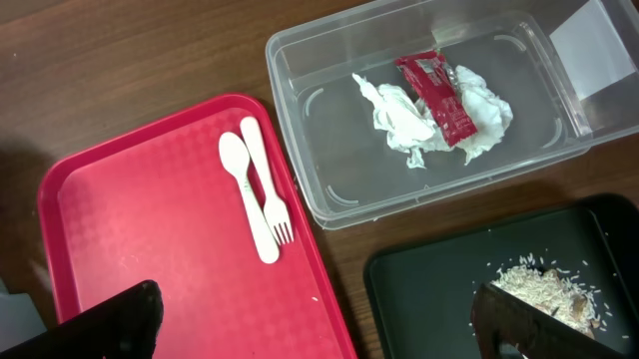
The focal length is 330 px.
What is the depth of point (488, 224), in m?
0.35
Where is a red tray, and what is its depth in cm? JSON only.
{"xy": [171, 250], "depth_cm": 37.6}
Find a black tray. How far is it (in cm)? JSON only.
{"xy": [429, 290], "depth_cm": 34.1}
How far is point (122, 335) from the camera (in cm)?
7.7
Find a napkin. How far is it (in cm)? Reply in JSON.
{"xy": [419, 115], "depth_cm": 34.5}
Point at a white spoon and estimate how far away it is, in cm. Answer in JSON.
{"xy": [245, 189], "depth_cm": 36.9}
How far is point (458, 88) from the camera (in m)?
0.35
